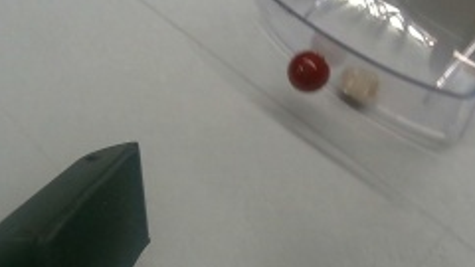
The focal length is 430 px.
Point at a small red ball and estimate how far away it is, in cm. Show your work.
Location: (307, 66)
Endpoints: (287, 72), (329, 72)
Apparent span = 329 − 287 = 42 px
Physical span ≈ 1.7 cm
Depth = focal length × physical span ÷ apparent span = 430 × 1.7 ÷ 42 = 17.4 cm
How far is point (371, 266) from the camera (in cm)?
16.7
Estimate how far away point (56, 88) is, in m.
0.219
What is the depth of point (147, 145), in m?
0.199
